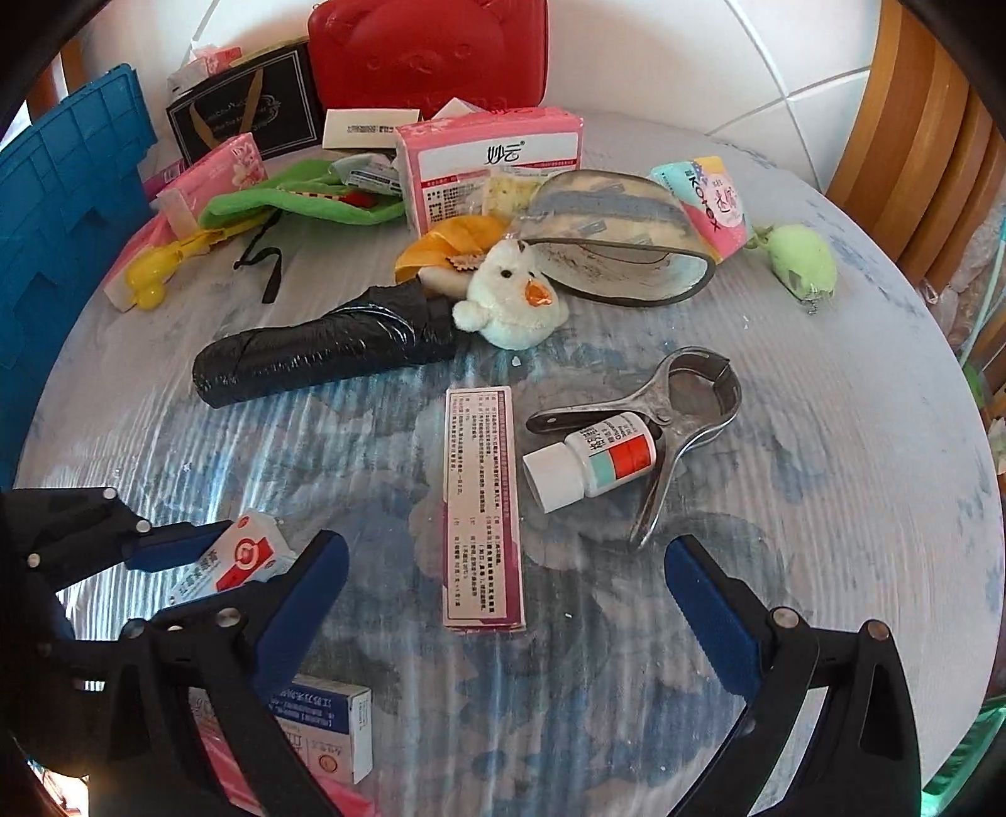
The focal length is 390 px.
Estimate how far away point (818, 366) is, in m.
0.200
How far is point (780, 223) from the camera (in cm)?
30.2
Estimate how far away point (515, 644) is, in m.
0.132
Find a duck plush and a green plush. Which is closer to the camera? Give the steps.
Duck plush: at (511, 305), depth ~ 17.1 cm
Green plush: at (801, 256), depth ~ 21.1 cm
Comparison: 17.1 < 21.1
Closer: duck plush
